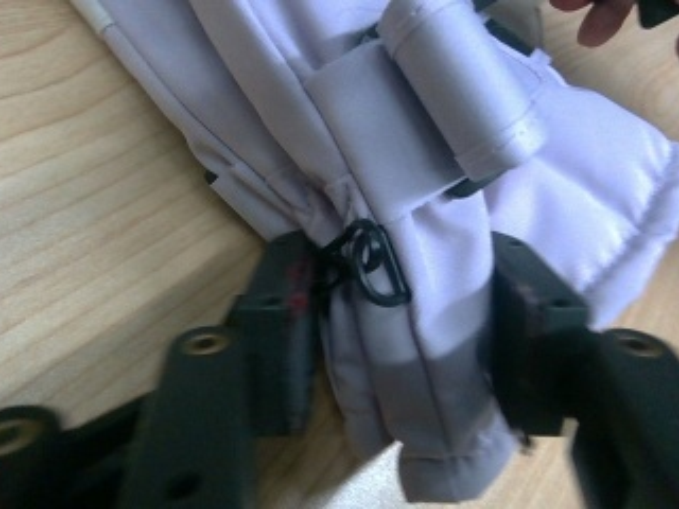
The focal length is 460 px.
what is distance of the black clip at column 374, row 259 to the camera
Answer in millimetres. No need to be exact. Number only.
84

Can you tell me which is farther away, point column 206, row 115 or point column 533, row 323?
point column 206, row 115

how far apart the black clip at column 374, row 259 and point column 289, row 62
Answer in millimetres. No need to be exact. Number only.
40

